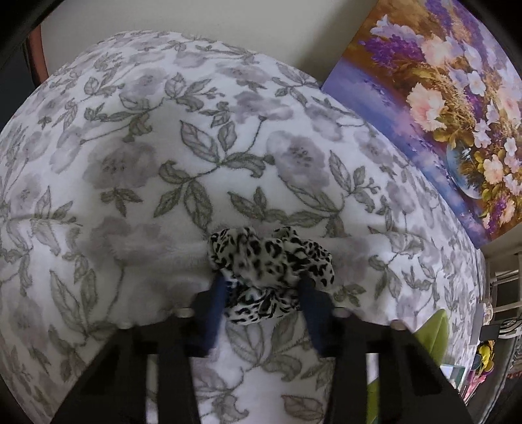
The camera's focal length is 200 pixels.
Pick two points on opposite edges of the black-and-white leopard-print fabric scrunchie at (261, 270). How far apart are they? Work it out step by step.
Real size ≈ 6.3 cm
Opposite edges: (226, 278), (330, 255)
Size in pixels = √((330 − 226)² + (278 − 255)²) = 107 px
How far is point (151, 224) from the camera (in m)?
0.130
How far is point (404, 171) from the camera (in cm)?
24.4
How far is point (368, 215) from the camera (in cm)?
18.9
